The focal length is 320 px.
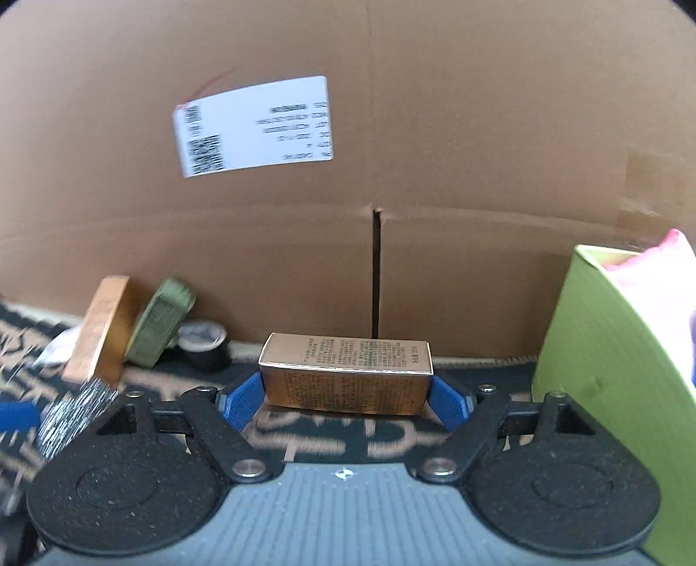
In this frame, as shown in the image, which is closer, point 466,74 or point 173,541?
point 173,541

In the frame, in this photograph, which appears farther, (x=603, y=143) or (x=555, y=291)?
(x=555, y=291)

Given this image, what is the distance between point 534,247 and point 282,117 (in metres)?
0.14

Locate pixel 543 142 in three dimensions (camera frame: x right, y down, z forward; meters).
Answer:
(0.095, -0.072, 0.122)

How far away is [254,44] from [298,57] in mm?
23

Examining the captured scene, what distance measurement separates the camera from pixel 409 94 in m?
0.12

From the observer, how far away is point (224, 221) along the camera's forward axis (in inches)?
6.56

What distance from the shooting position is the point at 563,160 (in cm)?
12.5

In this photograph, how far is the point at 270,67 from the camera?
4.71 inches

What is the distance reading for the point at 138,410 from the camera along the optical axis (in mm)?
68

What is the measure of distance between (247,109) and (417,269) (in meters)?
0.12

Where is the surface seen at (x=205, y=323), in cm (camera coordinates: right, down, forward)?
(-9.4, 2.1, 20.4)

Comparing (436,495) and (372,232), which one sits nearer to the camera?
(436,495)

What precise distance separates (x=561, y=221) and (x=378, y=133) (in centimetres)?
10.7

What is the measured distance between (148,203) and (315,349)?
0.14 metres

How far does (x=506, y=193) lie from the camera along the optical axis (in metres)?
0.14

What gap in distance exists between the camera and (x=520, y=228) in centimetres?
14.9

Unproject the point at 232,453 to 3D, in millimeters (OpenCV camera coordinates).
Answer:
(-24, 35, 60)

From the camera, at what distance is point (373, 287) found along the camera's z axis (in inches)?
7.04

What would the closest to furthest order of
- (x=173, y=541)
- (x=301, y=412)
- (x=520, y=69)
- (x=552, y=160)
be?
(x=173, y=541) → (x=520, y=69) → (x=552, y=160) → (x=301, y=412)

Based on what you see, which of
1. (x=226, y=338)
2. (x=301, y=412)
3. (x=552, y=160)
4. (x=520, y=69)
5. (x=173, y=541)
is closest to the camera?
(x=173, y=541)

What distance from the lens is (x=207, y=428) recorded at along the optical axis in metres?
0.07

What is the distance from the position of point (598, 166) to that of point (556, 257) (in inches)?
2.30
